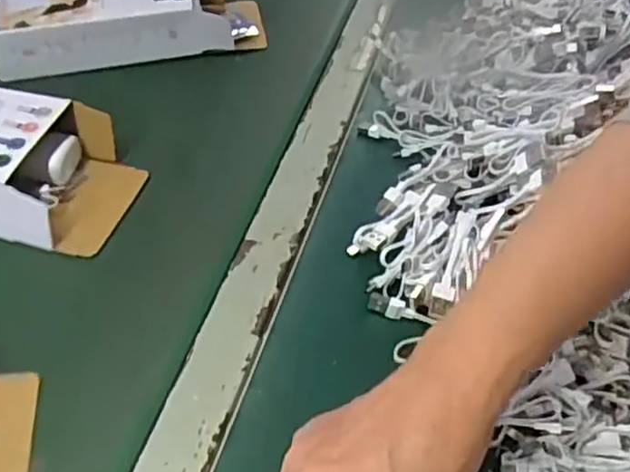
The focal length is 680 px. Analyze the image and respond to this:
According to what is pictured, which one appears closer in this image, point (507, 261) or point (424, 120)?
point (507, 261)

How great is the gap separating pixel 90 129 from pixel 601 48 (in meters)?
0.407

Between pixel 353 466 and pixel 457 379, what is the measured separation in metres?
0.056

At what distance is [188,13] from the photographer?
2.003ft

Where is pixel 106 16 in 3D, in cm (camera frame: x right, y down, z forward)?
(-18.7, -19.6, 60.3)

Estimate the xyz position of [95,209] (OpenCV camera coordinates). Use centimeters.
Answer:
(-16.8, -2.0, 51.7)

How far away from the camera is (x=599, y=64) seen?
22.05 inches

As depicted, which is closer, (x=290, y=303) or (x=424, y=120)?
(x=290, y=303)

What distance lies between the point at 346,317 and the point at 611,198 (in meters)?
0.186

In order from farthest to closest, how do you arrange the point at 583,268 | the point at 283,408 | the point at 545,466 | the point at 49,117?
the point at 49,117 > the point at 283,408 > the point at 545,466 > the point at 583,268

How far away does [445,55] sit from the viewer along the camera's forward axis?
0.560m

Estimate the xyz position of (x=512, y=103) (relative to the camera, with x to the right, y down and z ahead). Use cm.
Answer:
(14.5, -9.7, 50.9)

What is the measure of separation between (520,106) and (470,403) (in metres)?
0.288

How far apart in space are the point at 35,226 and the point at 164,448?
0.651ft

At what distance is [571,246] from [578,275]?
0.50 inches

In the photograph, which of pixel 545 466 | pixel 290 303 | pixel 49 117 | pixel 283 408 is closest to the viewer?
pixel 545 466

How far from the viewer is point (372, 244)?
0.459 m

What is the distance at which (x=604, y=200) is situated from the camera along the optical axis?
0.306 metres

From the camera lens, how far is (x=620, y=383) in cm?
39.0

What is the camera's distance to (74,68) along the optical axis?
2.063 ft

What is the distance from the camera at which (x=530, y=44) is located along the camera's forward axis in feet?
1.746

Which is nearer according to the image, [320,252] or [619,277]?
[619,277]

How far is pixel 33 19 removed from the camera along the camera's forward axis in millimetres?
601
